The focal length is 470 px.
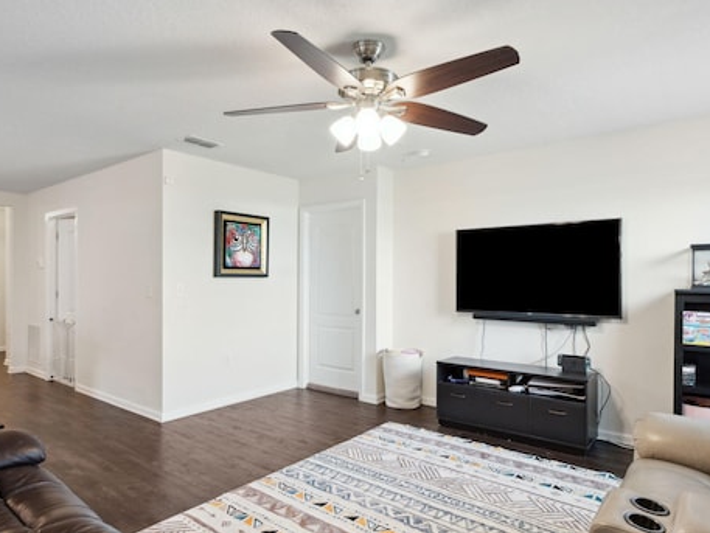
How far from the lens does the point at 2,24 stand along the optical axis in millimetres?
2069

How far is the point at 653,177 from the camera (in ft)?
11.6

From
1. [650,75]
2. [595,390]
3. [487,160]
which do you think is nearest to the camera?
[650,75]

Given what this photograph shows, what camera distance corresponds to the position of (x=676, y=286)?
3.43 meters

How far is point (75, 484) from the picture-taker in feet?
9.46

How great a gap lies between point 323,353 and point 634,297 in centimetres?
314

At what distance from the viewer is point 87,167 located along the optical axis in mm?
4820

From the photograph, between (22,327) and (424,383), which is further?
(22,327)

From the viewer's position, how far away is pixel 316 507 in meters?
2.59

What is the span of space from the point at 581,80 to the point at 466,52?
0.81 metres

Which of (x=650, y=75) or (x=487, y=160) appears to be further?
(x=487, y=160)

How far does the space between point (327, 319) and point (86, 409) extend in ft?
8.38

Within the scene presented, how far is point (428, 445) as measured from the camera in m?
3.56

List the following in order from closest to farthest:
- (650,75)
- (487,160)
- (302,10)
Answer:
(302,10), (650,75), (487,160)

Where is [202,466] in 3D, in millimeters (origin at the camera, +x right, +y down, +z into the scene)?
(-1032, 1359, 3156)

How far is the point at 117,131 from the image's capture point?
3631mm

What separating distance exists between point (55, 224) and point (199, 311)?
284 cm

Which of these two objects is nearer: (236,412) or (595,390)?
(595,390)

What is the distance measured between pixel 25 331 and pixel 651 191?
7.43 m

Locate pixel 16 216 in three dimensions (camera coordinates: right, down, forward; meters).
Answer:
(-4.61, -0.67, 6.34)

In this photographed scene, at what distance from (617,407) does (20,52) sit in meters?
4.50

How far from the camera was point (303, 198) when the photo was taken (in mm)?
5454

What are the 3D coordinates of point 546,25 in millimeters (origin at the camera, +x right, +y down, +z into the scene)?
(864, -1089, 2134)
